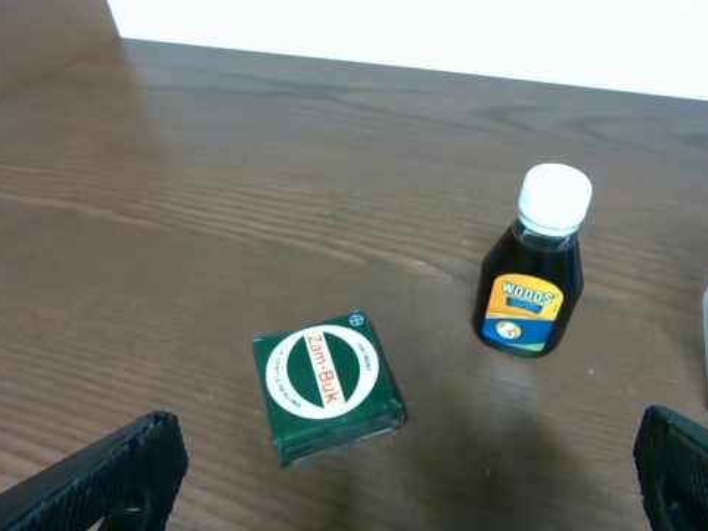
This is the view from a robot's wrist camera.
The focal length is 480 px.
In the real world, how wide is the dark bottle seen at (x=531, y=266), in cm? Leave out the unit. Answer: 4.6
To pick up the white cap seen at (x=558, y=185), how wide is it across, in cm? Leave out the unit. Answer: 2.9
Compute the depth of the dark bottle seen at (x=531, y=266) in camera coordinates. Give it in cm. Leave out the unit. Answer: 23.6
